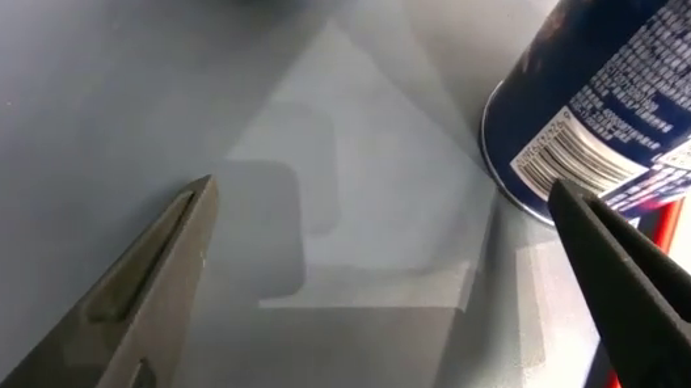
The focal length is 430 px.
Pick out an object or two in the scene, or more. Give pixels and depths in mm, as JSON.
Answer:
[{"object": "can", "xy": [618, 100], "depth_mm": 94}]

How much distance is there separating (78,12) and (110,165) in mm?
66

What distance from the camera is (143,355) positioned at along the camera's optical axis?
0.255 ft

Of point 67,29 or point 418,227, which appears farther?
point 67,29

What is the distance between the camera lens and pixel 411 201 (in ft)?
0.449

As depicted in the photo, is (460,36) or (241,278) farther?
(460,36)

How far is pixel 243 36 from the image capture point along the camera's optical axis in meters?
0.158

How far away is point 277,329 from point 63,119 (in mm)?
101

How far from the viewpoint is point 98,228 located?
0.132 m

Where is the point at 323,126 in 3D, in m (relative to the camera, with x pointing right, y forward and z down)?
(-0.007, 0.146, -0.023)

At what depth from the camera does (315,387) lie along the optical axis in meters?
0.117

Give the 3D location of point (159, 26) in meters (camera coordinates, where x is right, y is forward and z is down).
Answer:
(-0.068, 0.159, -0.061)

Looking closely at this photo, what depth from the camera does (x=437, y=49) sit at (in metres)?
0.158

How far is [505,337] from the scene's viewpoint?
123 mm

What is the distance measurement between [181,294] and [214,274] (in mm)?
32

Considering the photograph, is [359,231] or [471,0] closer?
[359,231]

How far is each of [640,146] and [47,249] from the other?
16.4 centimetres

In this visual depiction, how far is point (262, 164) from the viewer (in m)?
0.141
